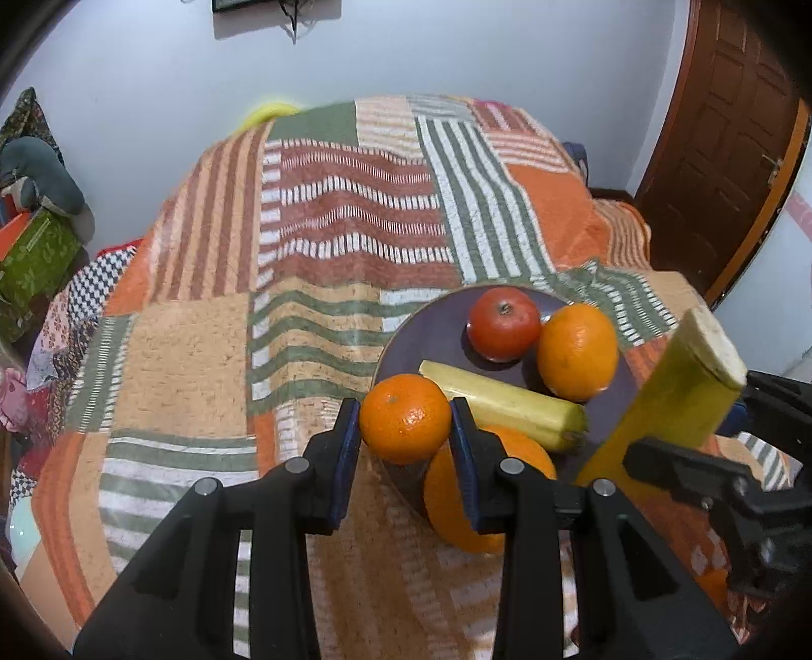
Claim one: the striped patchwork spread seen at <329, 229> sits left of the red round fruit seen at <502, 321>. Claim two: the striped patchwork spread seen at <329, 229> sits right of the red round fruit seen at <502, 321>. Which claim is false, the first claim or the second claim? the second claim
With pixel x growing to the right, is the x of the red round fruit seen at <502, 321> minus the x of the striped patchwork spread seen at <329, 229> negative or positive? positive
